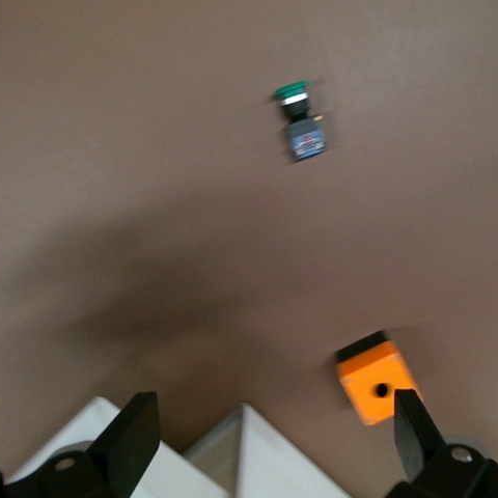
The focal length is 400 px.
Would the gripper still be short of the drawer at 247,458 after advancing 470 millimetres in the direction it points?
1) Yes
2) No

2

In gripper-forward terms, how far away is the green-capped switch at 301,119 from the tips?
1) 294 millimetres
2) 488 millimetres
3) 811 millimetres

1

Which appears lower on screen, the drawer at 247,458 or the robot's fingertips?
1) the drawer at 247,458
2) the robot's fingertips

1

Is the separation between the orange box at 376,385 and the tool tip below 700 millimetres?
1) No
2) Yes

2

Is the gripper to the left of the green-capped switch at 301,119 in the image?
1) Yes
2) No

1

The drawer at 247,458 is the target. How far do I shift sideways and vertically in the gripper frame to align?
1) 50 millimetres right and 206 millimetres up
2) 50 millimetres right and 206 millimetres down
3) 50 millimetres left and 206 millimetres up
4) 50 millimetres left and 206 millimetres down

4

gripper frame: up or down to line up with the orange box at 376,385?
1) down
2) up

1

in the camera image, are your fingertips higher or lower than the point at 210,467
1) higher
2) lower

1

